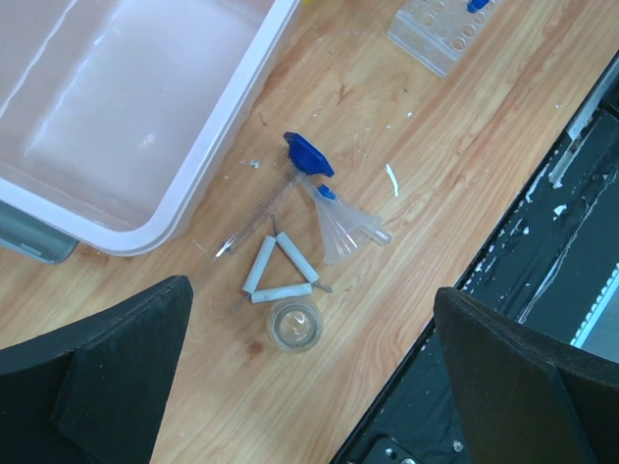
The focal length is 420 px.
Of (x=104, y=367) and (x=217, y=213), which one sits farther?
(x=217, y=213)

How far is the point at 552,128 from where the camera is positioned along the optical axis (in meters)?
0.444

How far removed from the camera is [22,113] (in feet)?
1.199

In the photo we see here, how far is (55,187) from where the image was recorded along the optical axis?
361mm

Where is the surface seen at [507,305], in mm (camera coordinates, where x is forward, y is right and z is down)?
(409, 193, 72)

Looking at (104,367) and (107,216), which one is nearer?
(104,367)

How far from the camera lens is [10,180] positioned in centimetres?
24.8

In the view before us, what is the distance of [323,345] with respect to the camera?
388 mm

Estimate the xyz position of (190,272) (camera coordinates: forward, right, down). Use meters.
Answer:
(0.387, -0.109, 0.037)

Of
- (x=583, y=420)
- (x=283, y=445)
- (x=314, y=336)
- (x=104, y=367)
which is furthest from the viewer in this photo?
(x=283, y=445)

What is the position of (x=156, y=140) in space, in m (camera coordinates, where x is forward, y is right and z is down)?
(0.398, -0.144, -0.086)

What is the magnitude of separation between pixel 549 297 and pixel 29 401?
447 millimetres

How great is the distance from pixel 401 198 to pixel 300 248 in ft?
0.365

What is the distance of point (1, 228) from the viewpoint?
0.835 ft

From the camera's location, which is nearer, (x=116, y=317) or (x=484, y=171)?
(x=116, y=317)

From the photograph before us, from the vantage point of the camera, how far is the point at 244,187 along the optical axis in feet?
1.324

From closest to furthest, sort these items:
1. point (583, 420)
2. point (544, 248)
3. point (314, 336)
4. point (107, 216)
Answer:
point (583, 420), point (314, 336), point (107, 216), point (544, 248)

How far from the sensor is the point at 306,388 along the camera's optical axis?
1.251ft

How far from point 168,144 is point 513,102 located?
0.355 meters

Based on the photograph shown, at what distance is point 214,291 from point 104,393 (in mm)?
301

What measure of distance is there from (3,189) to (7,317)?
183 millimetres

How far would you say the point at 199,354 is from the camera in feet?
1.237

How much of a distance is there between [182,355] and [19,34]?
29.2 centimetres
